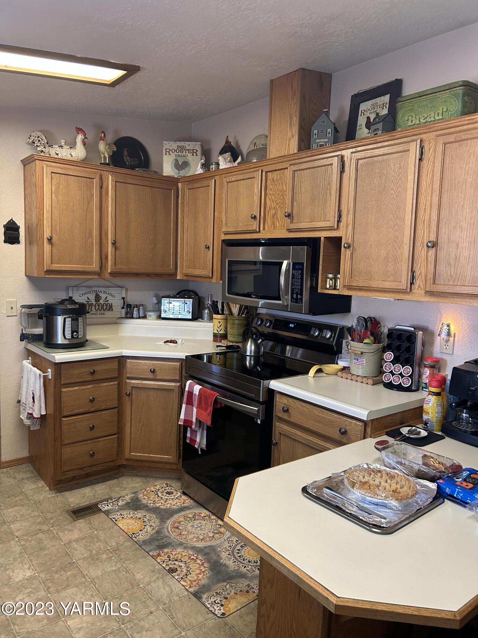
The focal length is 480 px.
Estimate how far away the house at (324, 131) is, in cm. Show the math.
Endpoints: (324, 109), (324, 146)
True size ~ 21.3 cm
Size in the image = 146 - 109 = 37 px
Distance = focal length * true size / size in the image = 480 * 21.3 / 37 = 276.3 cm
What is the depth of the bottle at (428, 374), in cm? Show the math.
Endpoints: (432, 356), (426, 392)
True size ~ 18.3 cm
Size in the image = sqrt((432 - 426)**2 + (392 - 356)**2) = 36 px
Distance = focal length * true size / size in the image = 480 * 18.3 / 36 = 244.0 cm
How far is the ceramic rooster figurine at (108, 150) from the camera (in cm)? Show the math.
Endpoints: (105, 133), (100, 163)
True size ~ 21.9 cm
Size in the image = sqrt((105 - 100)**2 + (163 - 133)**2) = 30 px
Distance = focal length * true size / size in the image = 480 * 21.9 / 30 = 350.4 cm
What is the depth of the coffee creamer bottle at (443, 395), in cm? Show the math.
Endpoints: (436, 373), (446, 418)
True size ~ 22.4 cm
Size in the image = sqrt((446 - 436)**2 + (418 - 373)**2) = 46 px
Distance = focal length * true size / size in the image = 480 * 22.4 / 46 = 233.7 cm
